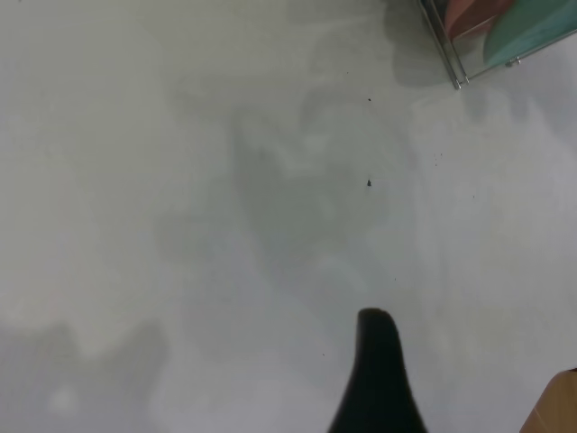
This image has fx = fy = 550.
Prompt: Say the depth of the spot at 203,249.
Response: The spot at 203,249 lies at roughly 32 cm from the camera.

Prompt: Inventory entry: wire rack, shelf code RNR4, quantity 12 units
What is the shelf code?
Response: The shelf code is RNR4.

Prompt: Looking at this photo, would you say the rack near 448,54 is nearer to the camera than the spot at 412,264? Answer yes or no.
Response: no

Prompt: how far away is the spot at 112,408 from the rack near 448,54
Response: The rack near 448,54 and the spot at 112,408 are 38 cm apart.

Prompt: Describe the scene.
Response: A mostly bare, pale grey surface with soft shadows fills the view. At the top right, a metal wire rack holds a reddish item and a teal-green one. A blurry dark shape rises from the bottom edge, and a brown object sits in the lower right corner.

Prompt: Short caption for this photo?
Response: Wire rack on a pale surface

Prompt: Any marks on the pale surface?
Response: Yes, it has a few small dark specks scattered on it.

